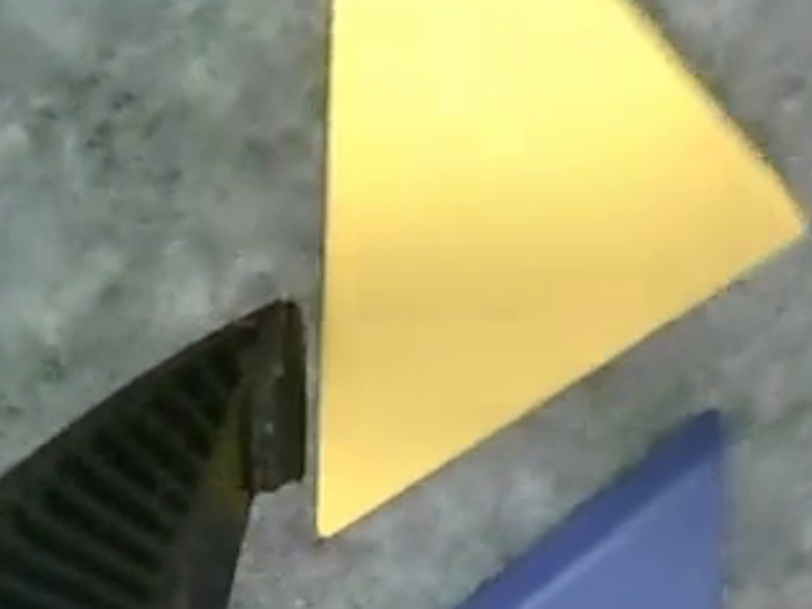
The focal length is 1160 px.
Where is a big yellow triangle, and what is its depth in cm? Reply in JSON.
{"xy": [486, 132], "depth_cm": 11.7}
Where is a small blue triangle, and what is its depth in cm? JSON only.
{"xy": [589, 605], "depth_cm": 15.2}
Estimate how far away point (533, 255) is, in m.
0.124
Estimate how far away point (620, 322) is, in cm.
12.8
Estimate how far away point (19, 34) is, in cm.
12.1
